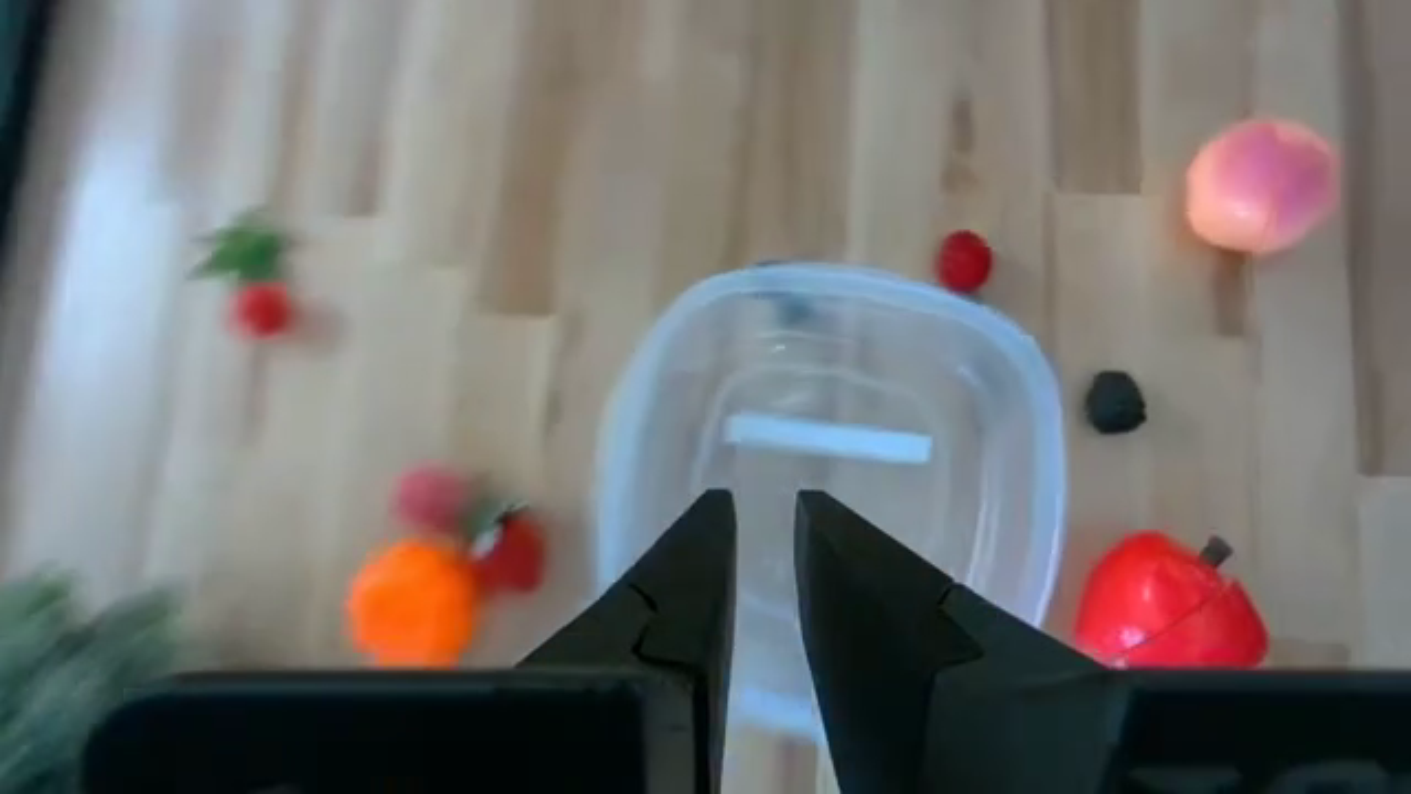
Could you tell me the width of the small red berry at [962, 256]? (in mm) around 24 millimetres
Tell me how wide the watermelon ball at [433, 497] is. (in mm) around 34 millimetres
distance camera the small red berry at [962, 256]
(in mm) around 313 millimetres
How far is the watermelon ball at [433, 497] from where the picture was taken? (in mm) around 319 millimetres
